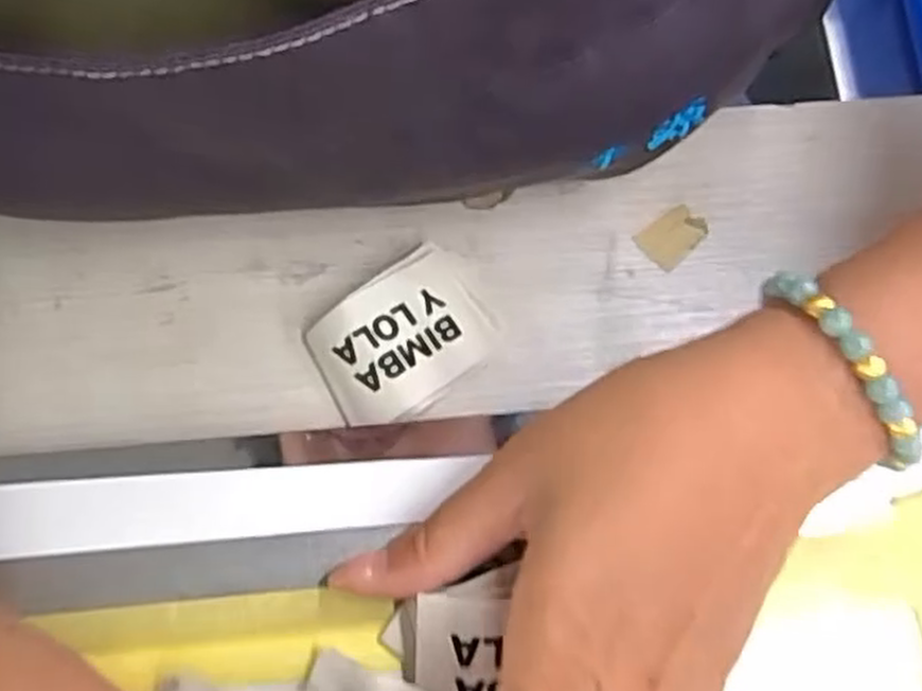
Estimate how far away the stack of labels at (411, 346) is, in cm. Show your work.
Endpoints: (329, 392), (475, 294)
Actual size ≈ 5.8 cm
Size in pixels = sqrt((475 - 329)^2 + (392 - 294)^2) = 176 px
Focal length ≈ 840 px
Distance from the camera = focal length * actual size / size in pixels = 840 * 5.8 / 176 = 27.7 cm
